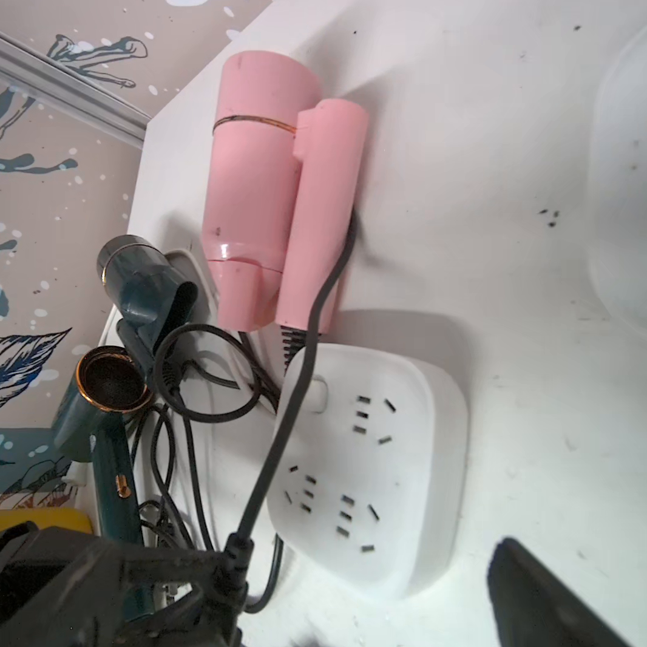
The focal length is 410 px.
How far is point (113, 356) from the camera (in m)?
0.43
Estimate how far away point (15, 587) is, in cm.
14.4
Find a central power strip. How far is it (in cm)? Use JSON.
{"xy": [366, 487], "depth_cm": 17.7}
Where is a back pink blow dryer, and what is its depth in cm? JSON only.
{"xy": [290, 140], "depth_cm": 24.9}
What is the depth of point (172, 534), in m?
0.34
